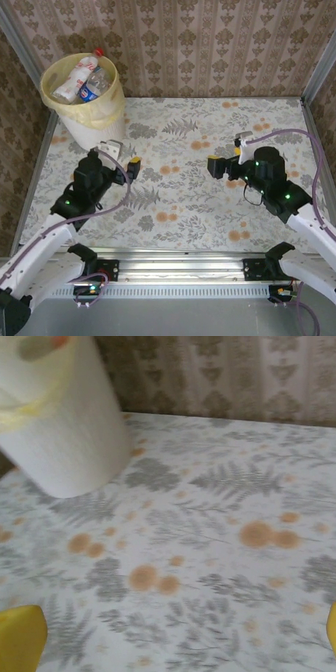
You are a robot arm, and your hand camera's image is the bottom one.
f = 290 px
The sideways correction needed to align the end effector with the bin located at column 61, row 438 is 18.9 cm to the left.
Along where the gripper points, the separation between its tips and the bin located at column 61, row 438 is 38.2 cm.
